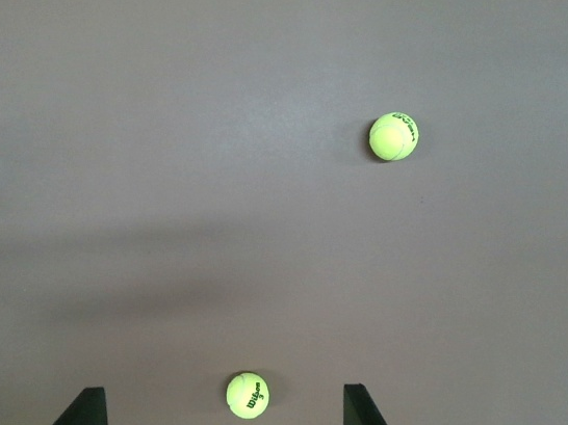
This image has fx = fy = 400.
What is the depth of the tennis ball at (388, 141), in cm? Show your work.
Real size ≈ 6.5 cm
Edge pixels: (376, 154), (411, 119)
Apparent size = √((411 − 376)² + (154 − 119)²) = 49 px
Distance = focal length × real size / apparent size = 400 × 6.5 / 49 = 53.1 cm
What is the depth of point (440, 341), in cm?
67.6
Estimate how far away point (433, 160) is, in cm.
61.6
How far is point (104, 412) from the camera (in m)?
0.154
